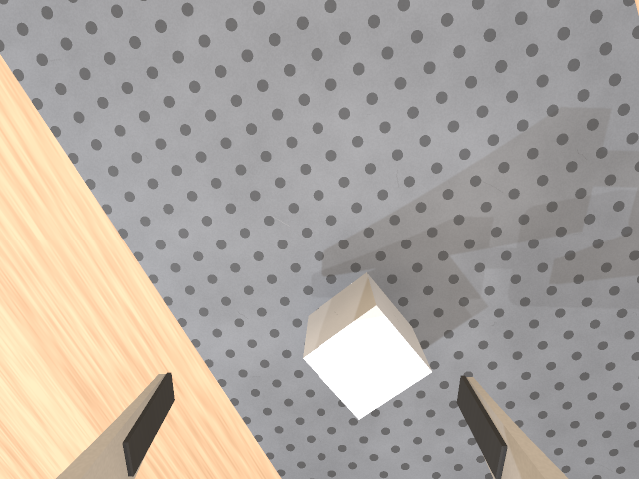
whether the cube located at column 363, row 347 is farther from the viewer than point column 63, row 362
No.

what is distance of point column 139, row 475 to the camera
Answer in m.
0.223 m.

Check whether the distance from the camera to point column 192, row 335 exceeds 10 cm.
Yes.

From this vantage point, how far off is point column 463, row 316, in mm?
189 mm.

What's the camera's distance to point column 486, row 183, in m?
0.171 m.

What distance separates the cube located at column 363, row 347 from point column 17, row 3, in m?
0.213 m.

